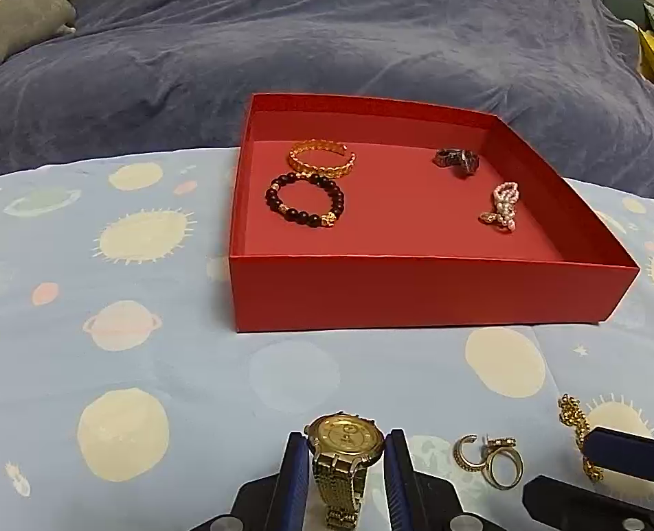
lens-to-pixel [623, 51] distance: 1.116 m
sensor-to-pixel [503, 305] distance: 0.222 m
deeper of pixel [273, 480] and pixel [337, 154]: pixel [337, 154]
closer to viewer pixel [606, 207] vs pixel [175, 65]: pixel [606, 207]
pixel [112, 25] z distance from camera: 0.915 m
